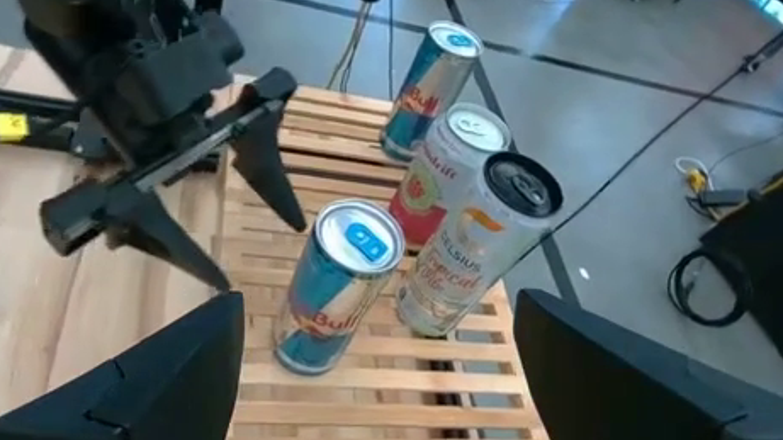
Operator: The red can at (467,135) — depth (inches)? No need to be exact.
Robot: I'd say 17 inches.
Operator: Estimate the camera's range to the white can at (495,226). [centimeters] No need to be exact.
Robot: The white can at (495,226) sits about 34 centimeters away.
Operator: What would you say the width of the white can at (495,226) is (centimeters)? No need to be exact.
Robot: Something like 5 centimeters.
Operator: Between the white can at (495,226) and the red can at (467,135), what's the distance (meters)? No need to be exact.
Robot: About 0.11 meters, straight-line.
